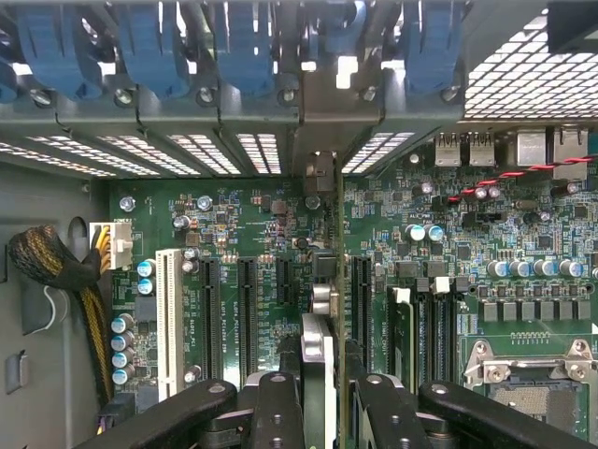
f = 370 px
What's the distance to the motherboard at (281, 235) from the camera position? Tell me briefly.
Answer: The camera is 20.1 centimetres from the motherboard at (281, 235).
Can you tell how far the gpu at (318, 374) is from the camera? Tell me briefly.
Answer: Approximately 12.3 centimetres.
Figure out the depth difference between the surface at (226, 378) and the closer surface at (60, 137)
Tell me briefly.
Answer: By about 9.5 centimetres.
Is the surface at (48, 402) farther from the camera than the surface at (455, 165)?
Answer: No
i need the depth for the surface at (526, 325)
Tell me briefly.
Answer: The depth is 20.4 centimetres.
